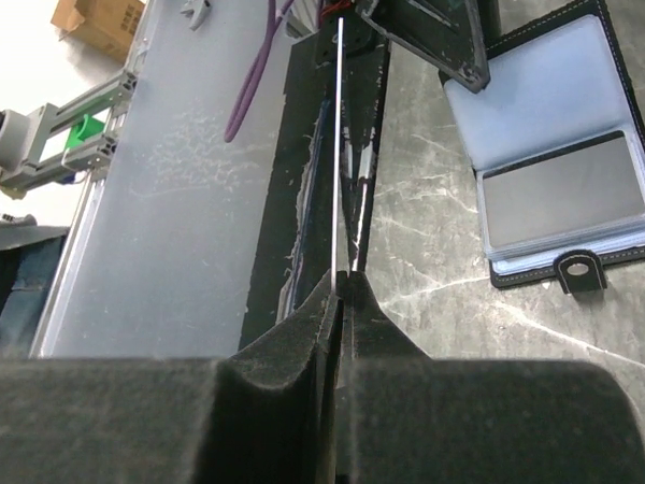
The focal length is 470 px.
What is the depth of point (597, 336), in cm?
25.0
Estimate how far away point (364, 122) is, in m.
0.41
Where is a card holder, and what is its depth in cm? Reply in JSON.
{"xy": [577, 214], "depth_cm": 26.4}
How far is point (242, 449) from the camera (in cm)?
4.0
